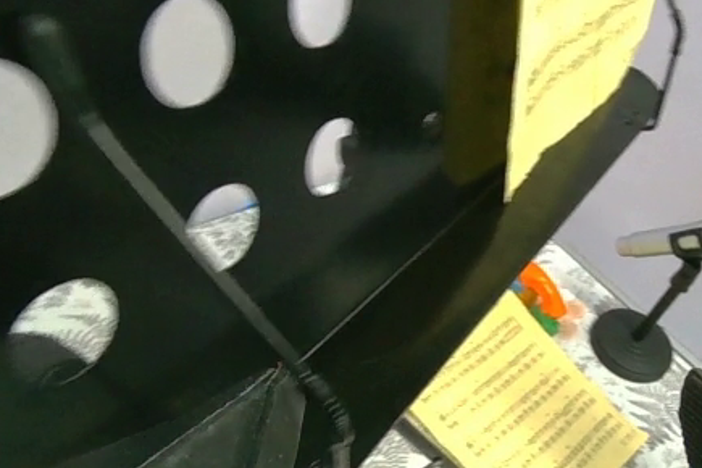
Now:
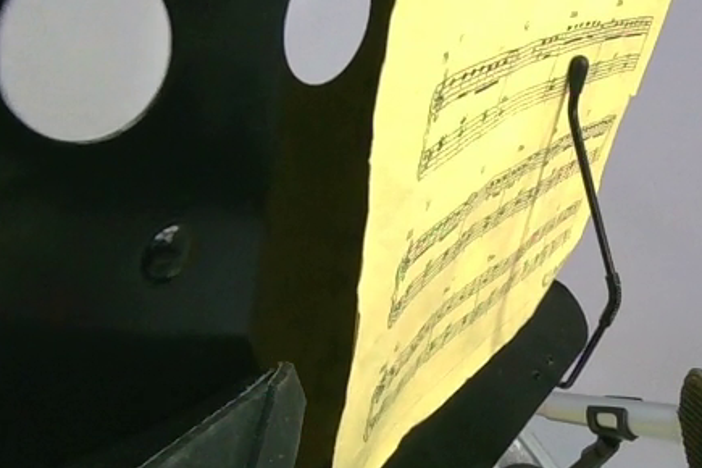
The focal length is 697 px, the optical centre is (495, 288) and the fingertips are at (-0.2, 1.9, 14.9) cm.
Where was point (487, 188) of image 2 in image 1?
out of view
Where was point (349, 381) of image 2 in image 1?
[514, 76]
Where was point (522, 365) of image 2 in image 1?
[615, 116]
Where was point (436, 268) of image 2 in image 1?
out of view
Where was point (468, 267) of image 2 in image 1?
[571, 14]
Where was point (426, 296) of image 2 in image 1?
[548, 25]
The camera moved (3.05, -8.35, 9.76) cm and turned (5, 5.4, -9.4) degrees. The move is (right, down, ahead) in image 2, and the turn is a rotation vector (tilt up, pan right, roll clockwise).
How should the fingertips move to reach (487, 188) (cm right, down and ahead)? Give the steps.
Match in image 1: out of view, so can't triangulate
Estimated depth: about 20.6 cm
Right of the camera = (x - centre x) * depth / focal length = (487 - 495) * 20.6 / 697 = -0.2 cm
Down from the camera = (y - centre y) * depth / focal length = (188 - 288) * 20.6 / 697 = -3.0 cm
Offset = (right, down, depth) - fingertips = (-0.2, -3.0, 20.6) - (-0.2, 1.9, 14.9) = (0.0, -4.9, 5.7) cm
Between the fingers? no
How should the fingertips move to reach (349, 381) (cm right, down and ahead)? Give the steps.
Match in image 1: (514, 76)
Lens distortion: small
Corrected for the turn = (514, 76) rotated by (-5, -5.4, 9.4) degrees = (478, 141)
Parallax in y = 141 - 381 = -240 px
Pixels from centre = 141 - 288 = -147 px
Depth = (focal length * move down - pixels from centre * move ahead) / parallax = (697 * (-8.35) - (-147) * 9.76) / (-240) = (-5819.95 - (-1434.72)) / (-240) = -4385.23 / (-240) = 18.3 cm
Right of the camera = (x - centre x) * depth / focal length = (349 - 495) * 18.3 / 697 = -3.8 cm
Down from the camera = (y - centre y) * depth / focal length = (381 - 288) * 18.3 / 697 = 2.4 cm
Offset = (right, down, depth) - fingertips = (-3.8, 2.4, 18.3) - (-0.2, 1.9, 14.9) = (-3.6, 0.5, 3.4) cm
Between the fingers? no
